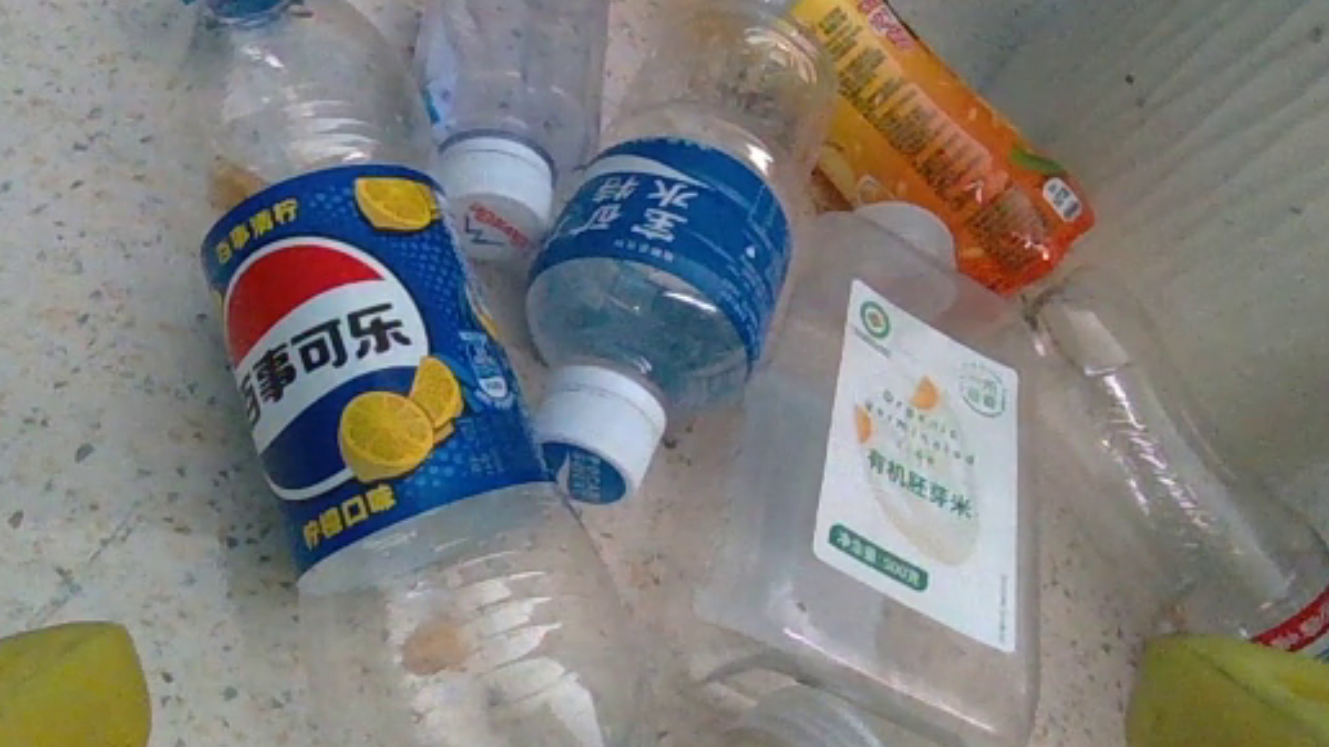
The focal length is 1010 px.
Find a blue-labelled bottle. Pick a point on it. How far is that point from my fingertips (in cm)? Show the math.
Where the fingertips would meet: at (634, 681), depth: about 9.3 cm
Blue-labelled bottle: at (480, 707), depth: about 18.4 cm
Forward = object depth - fingertip depth = 18.4 - 9.3 = 9.1 cm
Right of the fingertips: about -2.7 cm
Down from the fingertips: about 3.8 cm
Straight-line distance = sqrt(forward^2 + right^2 + down^2) = sqrt(9.1^2 + (-2.7)^2 + 3.8^2) = 10.2 cm
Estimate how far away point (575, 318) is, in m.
0.253
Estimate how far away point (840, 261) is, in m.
0.285
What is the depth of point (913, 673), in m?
0.227
